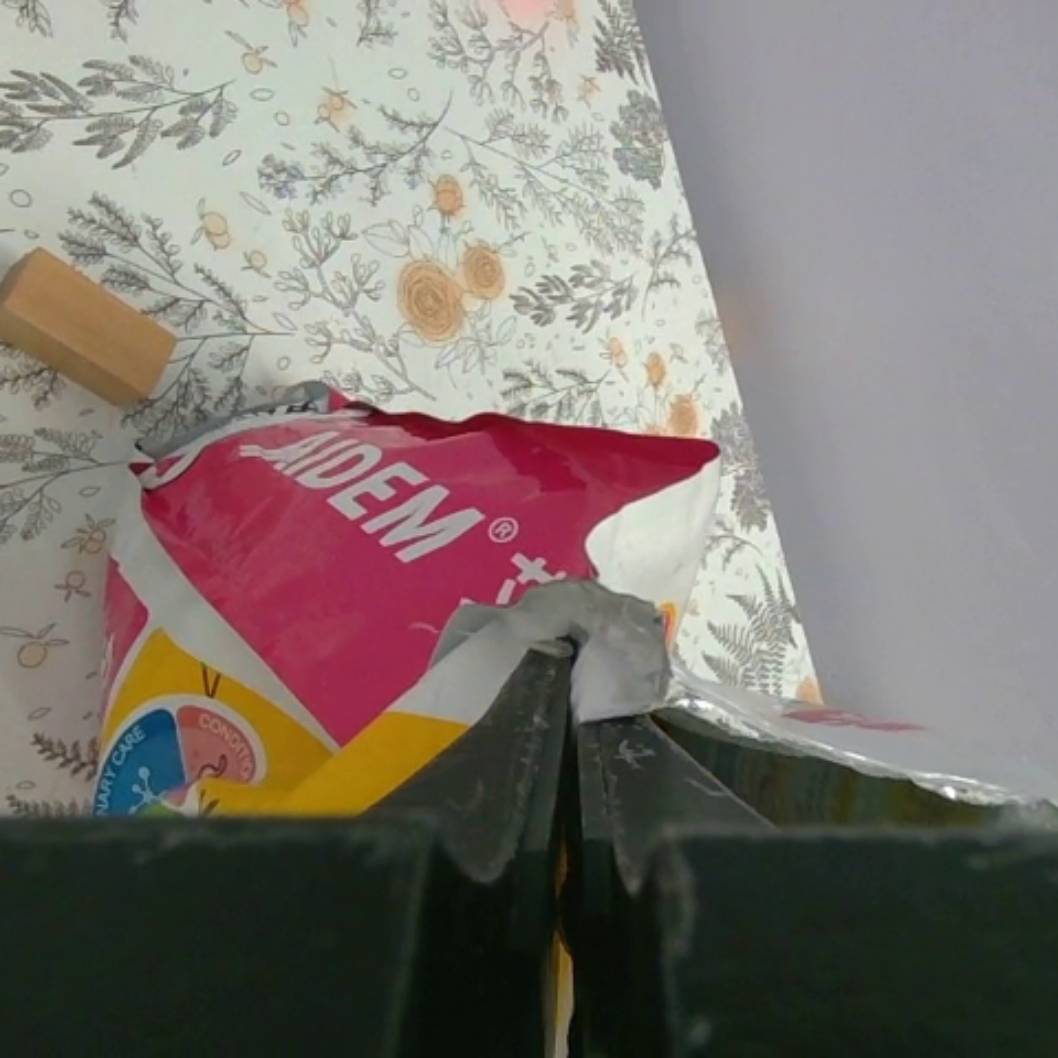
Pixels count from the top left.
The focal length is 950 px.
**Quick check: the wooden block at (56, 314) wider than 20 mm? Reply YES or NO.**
YES

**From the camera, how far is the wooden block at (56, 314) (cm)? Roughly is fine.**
30 cm

